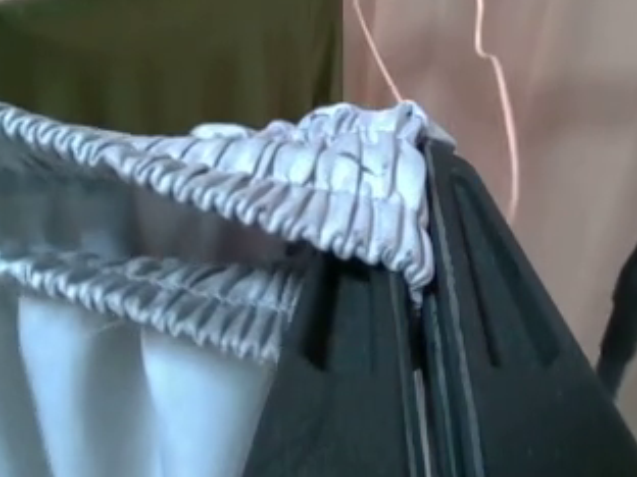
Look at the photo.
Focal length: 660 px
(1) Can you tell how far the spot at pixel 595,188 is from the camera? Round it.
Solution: ~76 cm.
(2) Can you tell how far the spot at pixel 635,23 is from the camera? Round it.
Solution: ~65 cm.
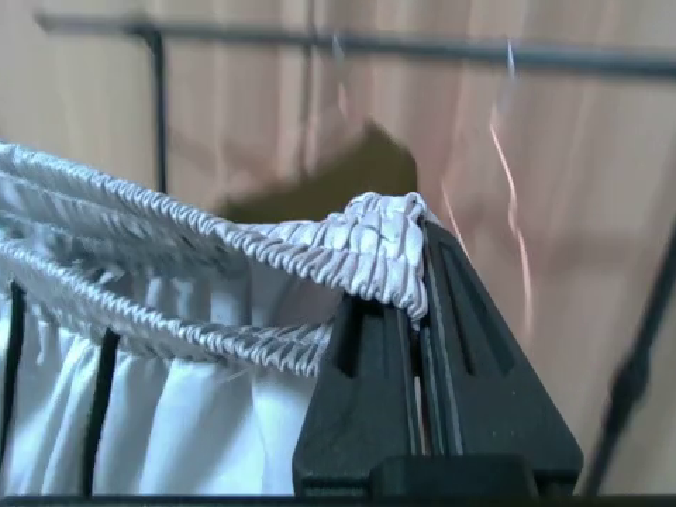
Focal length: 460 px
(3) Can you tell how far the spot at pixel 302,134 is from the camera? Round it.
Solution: ~84 cm.
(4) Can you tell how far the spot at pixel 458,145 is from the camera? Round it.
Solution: ~74 cm.
